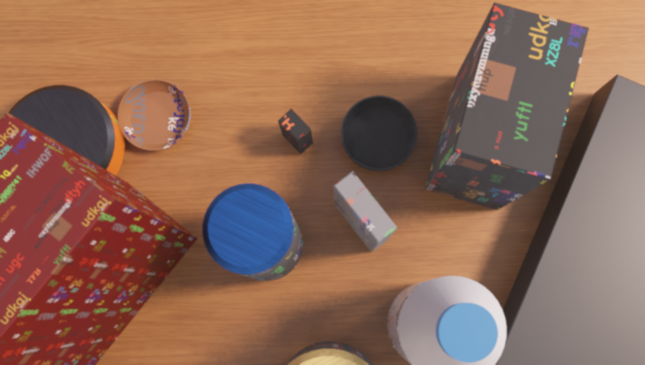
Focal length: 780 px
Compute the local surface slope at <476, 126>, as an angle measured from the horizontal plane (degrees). 0
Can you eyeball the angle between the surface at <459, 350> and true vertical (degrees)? 90
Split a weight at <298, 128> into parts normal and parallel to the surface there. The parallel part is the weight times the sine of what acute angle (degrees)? 0
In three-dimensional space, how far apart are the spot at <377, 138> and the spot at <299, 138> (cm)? 7.5
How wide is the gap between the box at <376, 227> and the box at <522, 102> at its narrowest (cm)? 4.5
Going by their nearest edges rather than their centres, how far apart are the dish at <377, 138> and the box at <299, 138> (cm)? 2.1
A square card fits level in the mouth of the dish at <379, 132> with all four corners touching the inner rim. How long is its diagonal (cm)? 5.4
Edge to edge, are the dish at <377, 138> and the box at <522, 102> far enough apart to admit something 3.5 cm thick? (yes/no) No
